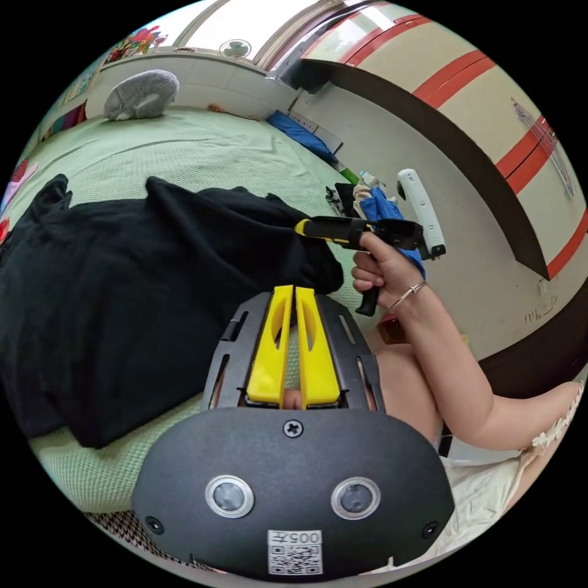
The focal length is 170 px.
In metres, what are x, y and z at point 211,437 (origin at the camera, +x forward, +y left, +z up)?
(0.041, 0.028, -0.045)

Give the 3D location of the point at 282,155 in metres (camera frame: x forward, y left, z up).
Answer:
(0.644, 0.066, 0.667)

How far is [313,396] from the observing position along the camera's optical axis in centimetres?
6.3

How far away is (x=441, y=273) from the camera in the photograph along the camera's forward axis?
91.9 centimetres

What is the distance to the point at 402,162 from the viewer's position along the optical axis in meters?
0.853

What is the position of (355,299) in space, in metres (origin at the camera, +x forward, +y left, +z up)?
(0.395, -0.139, -0.003)

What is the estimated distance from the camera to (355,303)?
0.386 meters

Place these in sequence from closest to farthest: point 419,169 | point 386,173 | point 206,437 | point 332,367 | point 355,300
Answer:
1. point 206,437
2. point 332,367
3. point 355,300
4. point 419,169
5. point 386,173

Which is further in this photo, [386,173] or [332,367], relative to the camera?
[386,173]

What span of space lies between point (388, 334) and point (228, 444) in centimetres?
147.8

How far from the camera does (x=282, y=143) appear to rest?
788 millimetres

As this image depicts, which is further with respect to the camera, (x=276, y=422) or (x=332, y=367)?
(x=332, y=367)

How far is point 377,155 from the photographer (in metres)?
0.935

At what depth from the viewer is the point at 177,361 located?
16.7 centimetres

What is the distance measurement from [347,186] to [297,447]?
0.609 m

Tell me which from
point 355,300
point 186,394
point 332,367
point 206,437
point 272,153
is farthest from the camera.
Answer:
point 272,153

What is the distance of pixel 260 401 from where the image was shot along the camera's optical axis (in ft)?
0.203

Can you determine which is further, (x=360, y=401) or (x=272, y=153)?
(x=272, y=153)

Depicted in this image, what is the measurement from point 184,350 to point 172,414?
84 millimetres

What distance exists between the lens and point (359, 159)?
1024mm

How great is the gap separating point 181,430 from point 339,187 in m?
0.611

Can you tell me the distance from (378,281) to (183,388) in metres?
0.288

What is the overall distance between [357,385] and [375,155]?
4.955 feet
